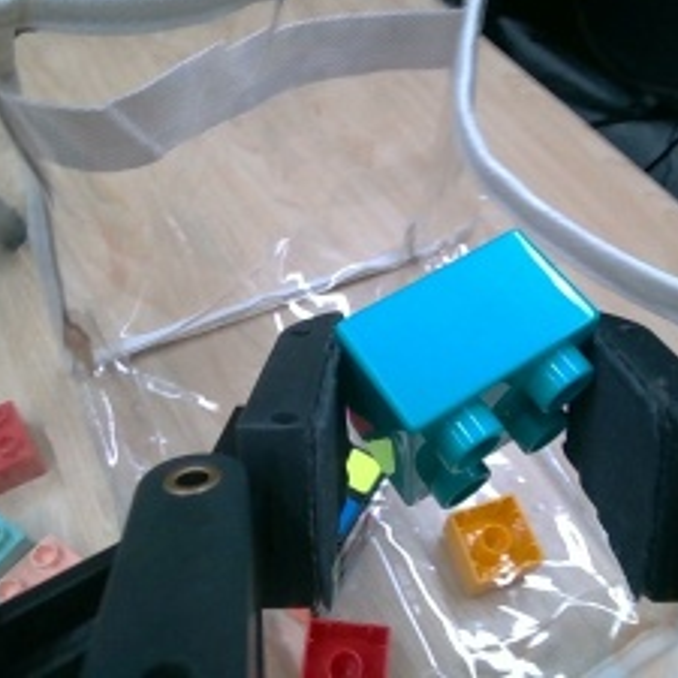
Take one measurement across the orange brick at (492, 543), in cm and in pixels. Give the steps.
Actual size ≈ 3.6 cm
Edges: (454, 563), (529, 525)
Size in the image = √((529 - 454)² + (563 - 525)²) = 84 px
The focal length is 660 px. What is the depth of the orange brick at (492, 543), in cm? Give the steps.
Depth = focal length · actual size / size in the image = 660 · 3.6 / 84 = 28.3 cm
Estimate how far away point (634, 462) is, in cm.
7.3
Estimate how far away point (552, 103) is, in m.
0.529
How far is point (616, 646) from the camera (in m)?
0.277
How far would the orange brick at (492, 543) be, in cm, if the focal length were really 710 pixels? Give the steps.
Depth = focal length · actual size / size in the image = 710 · 3.6 / 84 = 30.4 cm
